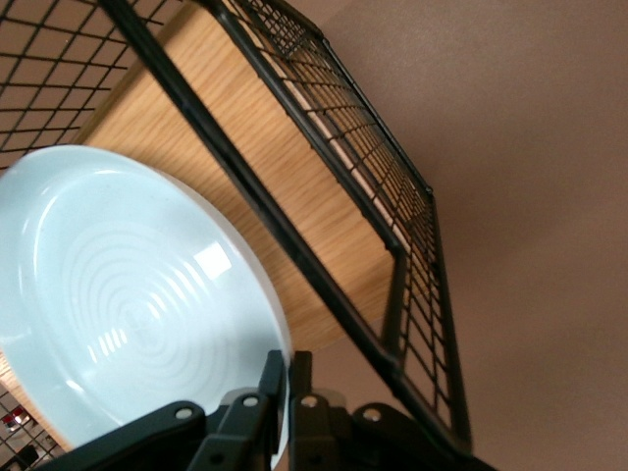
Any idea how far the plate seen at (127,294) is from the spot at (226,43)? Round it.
about 12cm
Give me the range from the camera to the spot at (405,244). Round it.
about 13cm
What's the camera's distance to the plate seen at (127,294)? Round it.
about 18cm
